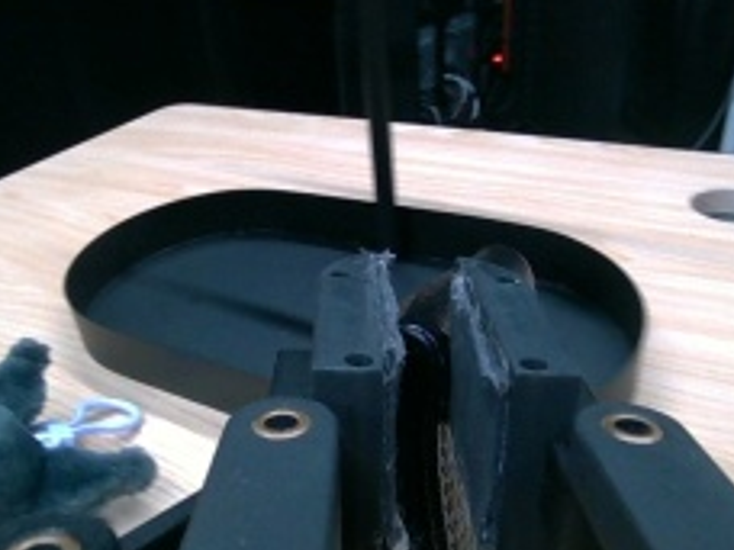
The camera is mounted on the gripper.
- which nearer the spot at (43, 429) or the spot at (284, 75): the spot at (43, 429)
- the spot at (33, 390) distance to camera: 27.4 cm
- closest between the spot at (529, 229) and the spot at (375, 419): the spot at (375, 419)
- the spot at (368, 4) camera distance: 32.4 cm
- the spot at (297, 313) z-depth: 36.3 cm
